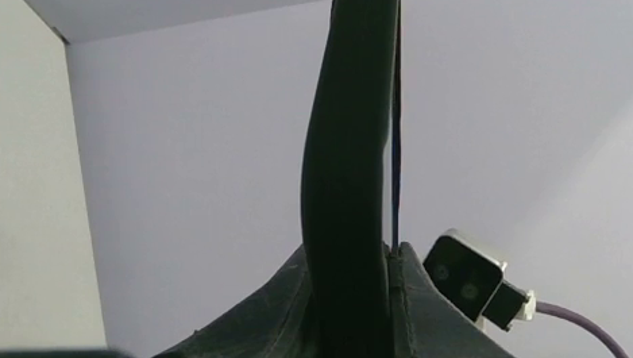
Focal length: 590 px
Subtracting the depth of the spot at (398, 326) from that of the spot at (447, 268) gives 22 cm.
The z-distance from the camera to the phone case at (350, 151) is 8 cm.
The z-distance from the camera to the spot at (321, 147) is 8 cm.
